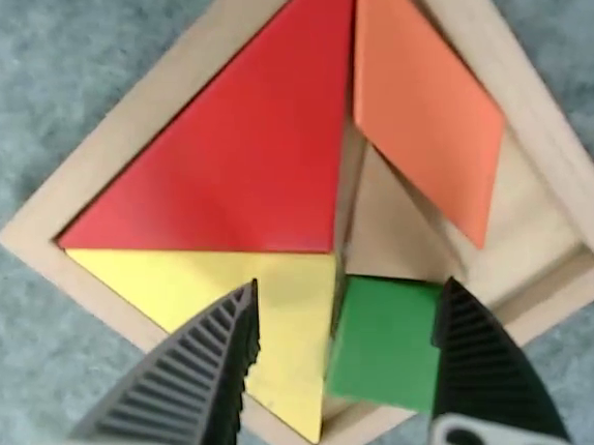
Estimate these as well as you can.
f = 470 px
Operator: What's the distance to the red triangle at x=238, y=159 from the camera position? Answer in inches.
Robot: 4.0
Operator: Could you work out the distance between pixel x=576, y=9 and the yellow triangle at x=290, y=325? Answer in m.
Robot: 0.092
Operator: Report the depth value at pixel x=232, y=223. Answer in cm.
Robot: 10.9
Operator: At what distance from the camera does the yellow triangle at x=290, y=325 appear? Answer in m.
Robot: 0.124
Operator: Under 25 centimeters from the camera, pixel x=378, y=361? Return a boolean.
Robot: True
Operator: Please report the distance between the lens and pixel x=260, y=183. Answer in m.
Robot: 0.102
